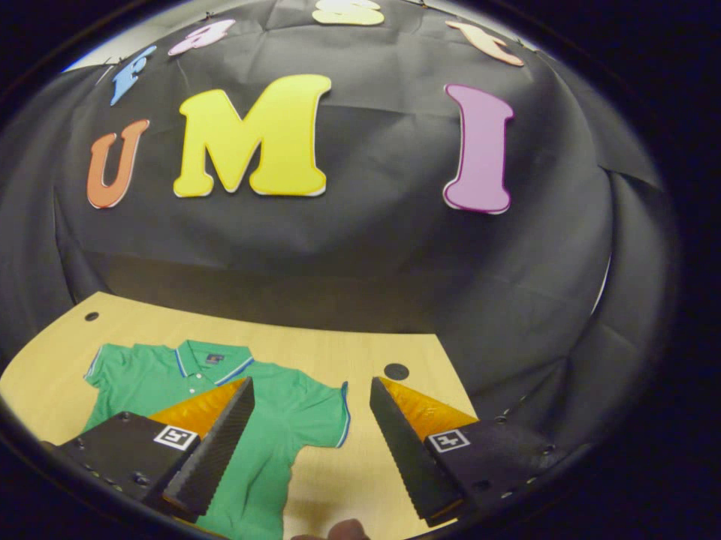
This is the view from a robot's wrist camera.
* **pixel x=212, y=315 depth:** 0.534 metres
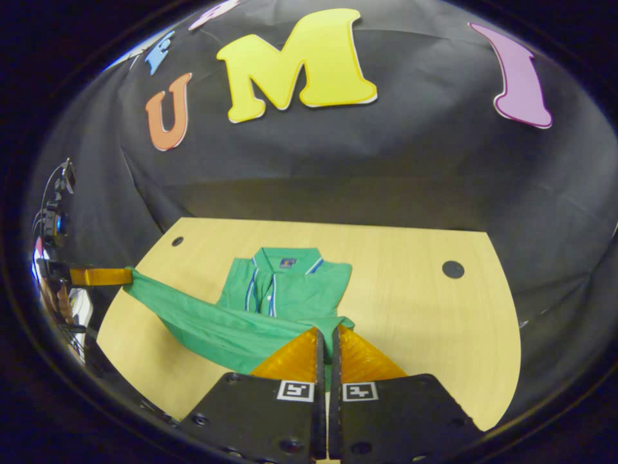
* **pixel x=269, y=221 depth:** 0.644 metres
